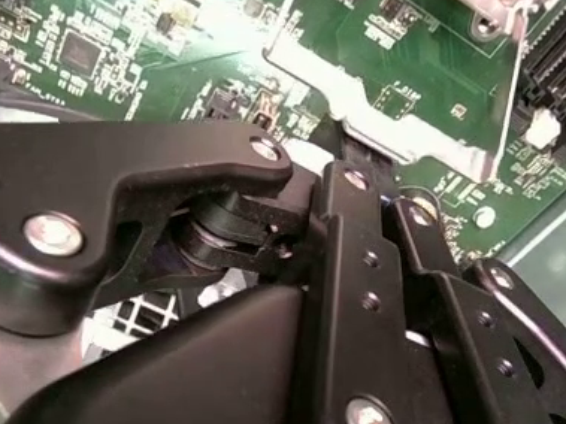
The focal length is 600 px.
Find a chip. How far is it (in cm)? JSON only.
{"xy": [78, 54], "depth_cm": 18.4}
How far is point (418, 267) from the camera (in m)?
0.115
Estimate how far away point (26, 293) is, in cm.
7.0
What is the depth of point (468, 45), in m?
0.177
